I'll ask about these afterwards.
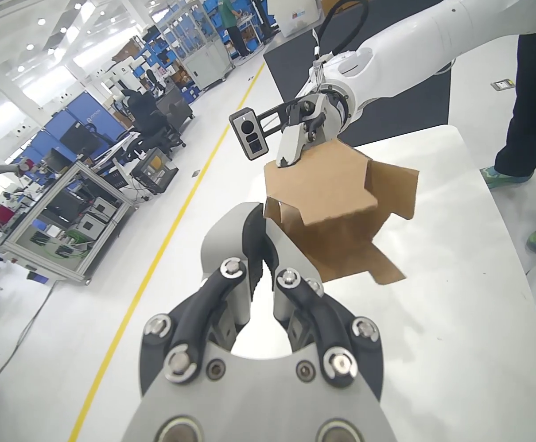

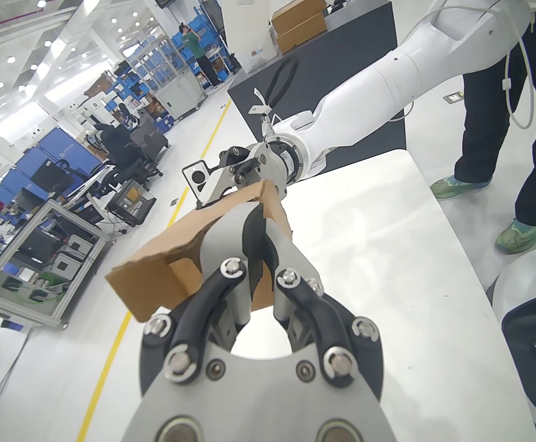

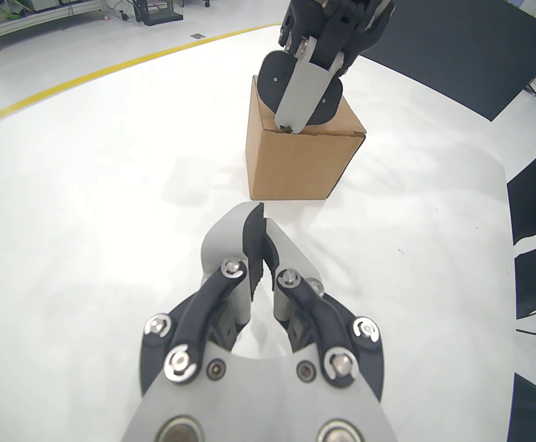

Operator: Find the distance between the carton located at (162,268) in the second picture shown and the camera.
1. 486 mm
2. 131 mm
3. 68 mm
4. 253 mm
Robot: 2
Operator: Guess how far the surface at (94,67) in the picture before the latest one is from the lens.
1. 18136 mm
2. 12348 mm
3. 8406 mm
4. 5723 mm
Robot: 4
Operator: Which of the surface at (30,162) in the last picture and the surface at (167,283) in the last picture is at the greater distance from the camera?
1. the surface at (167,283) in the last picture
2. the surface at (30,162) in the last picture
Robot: 2
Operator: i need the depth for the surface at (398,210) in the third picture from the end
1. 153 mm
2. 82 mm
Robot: 1
